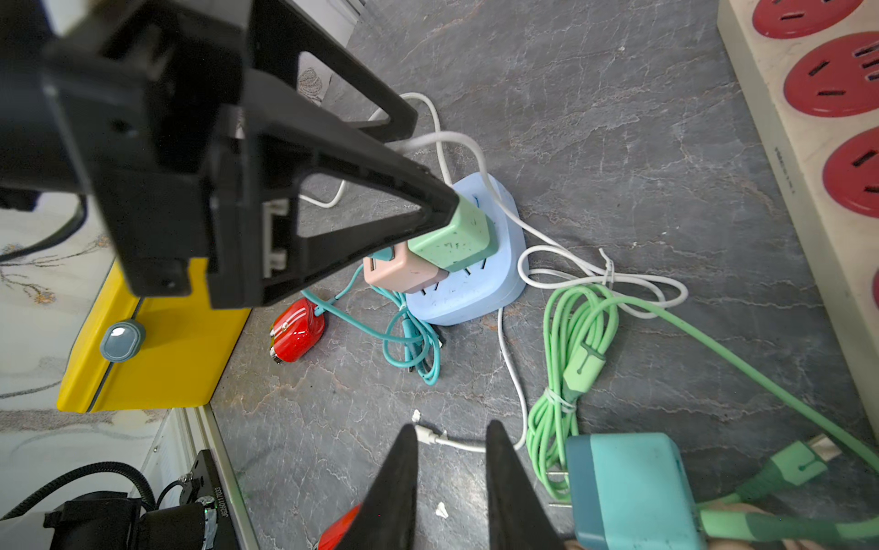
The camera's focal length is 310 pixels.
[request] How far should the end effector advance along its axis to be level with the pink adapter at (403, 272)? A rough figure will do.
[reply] 11 cm more.
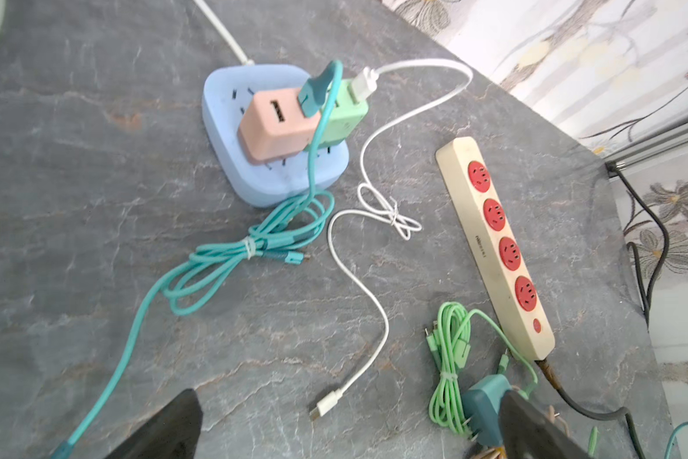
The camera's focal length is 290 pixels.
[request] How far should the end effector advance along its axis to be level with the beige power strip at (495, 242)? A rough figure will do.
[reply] 23 cm more.
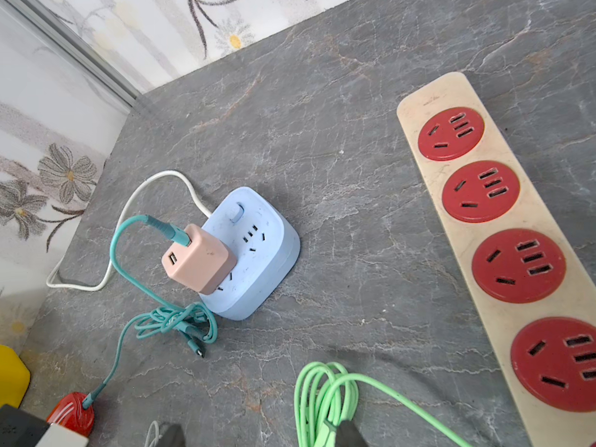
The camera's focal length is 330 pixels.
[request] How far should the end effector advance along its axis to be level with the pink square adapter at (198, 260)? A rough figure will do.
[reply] 16 cm more.
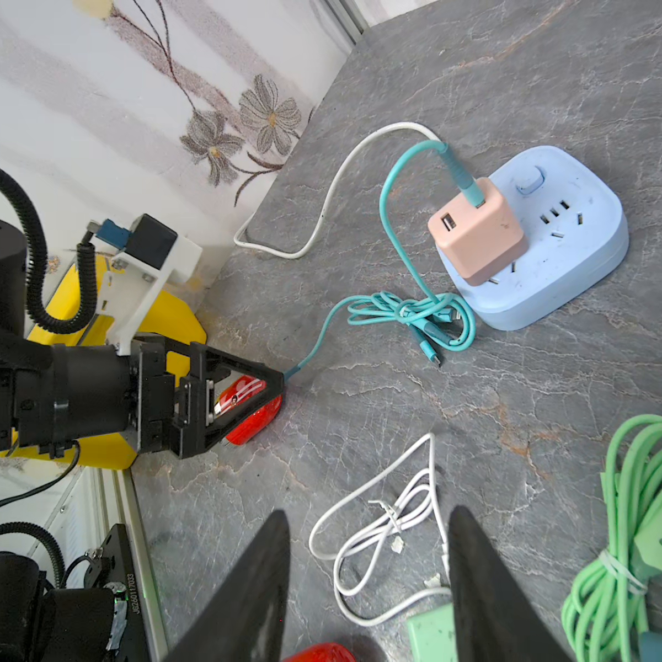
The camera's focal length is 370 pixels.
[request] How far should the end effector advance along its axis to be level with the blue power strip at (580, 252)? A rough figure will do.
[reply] 13 cm more.
